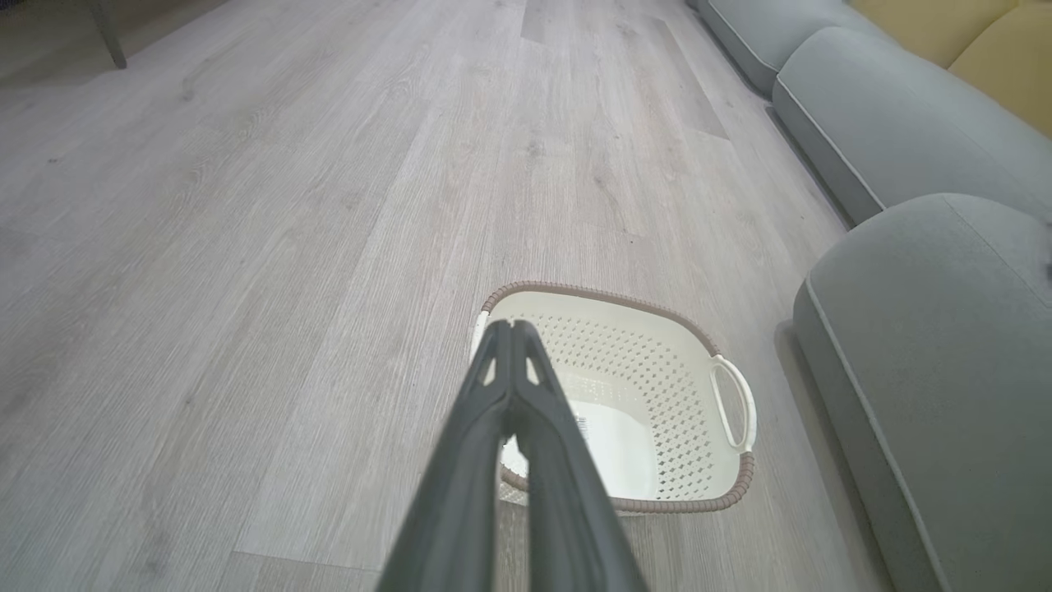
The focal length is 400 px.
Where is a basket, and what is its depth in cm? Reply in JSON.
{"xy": [637, 363], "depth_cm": 57.0}
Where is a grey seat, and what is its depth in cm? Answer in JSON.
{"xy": [922, 311], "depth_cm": 50.4}
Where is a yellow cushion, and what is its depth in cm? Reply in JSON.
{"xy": [933, 25], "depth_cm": 154.3}
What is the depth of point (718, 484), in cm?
41.1
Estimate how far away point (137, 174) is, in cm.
63.8
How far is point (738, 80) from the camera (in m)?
1.821
